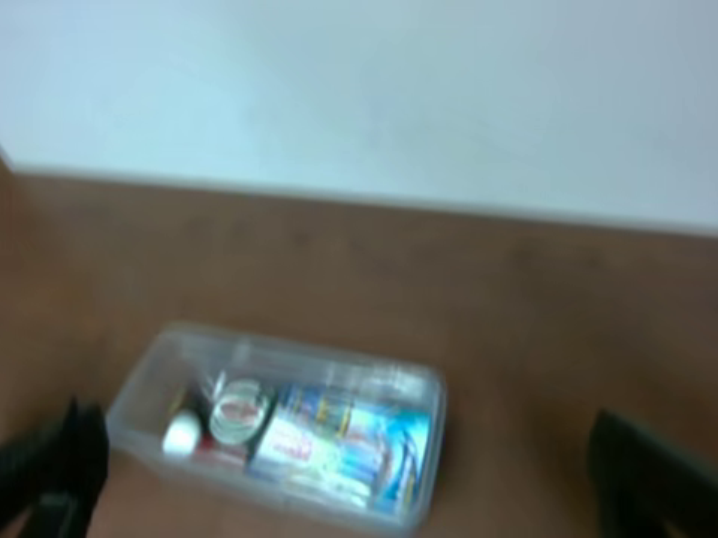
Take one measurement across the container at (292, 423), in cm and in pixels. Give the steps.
Physical span ≈ 32.1 cm
Edges: (122, 390), (438, 457)
Span in pixels = √((438 − 122)² + (457 − 390)²) = 323 px
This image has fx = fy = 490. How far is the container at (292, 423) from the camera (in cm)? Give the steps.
Distance from the camera = focal length × physical span / span in pixels = 490 × 32.1 / 323 = 48.7 cm
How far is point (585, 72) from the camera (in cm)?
56.0
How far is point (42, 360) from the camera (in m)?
0.675
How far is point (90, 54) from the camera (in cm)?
77.0
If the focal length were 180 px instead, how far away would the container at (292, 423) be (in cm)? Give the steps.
Distance from the camera = focal length × physical span / span in pixels = 180 × 32.1 / 323 = 17.9 cm
